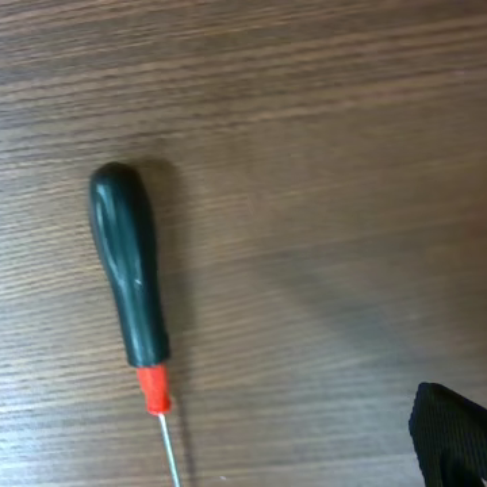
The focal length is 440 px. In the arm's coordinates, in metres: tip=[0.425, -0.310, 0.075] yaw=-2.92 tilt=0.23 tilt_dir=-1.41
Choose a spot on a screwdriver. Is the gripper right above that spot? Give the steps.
Screwdriver: at (121, 211)
Going straight down, the gripper lands at: (198, 285)
Gap right in the picture ≈ -0.027 m
Gap up in the picture ≈ 0.033 m
Picture right, in the arm's axes = (cos(yaw), sin(yaw)) = (cos(-2.92), sin(-2.92)) = (-0.976, -0.220)
Picture up, in the arm's axes = (-sin(yaw), cos(yaw)) = (0.220, -0.976)
Move = gap right · picture right + gap up · picture up = -0.027 · (-0.976, -0.220) + 0.033 · (0.220, -0.976) = (0.034, -0.026) m
Target = tip + move = (0.425, -0.310) + (0.034, -0.026) = (0.459, -0.336) m
Distance to move = √(0.034² + (-0.026)²) = 0.043 m
Lined up (within 0.02 m)? 0.043 ≥ 0.02, so no
